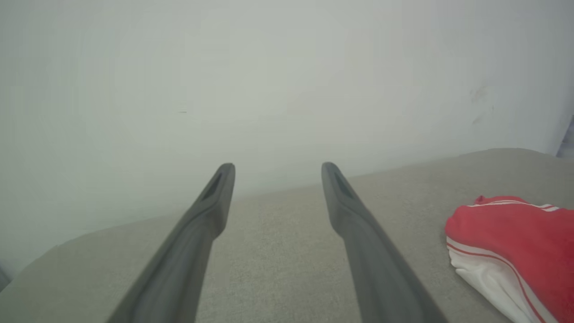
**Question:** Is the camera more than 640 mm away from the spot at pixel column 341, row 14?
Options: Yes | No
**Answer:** No

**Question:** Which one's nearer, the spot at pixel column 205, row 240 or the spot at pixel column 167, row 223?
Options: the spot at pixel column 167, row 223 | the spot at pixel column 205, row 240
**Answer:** the spot at pixel column 205, row 240

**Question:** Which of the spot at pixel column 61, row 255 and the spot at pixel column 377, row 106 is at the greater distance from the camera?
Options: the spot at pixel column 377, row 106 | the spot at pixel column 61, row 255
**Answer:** the spot at pixel column 377, row 106

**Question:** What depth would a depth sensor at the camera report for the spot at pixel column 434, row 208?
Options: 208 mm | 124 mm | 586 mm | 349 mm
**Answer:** 349 mm

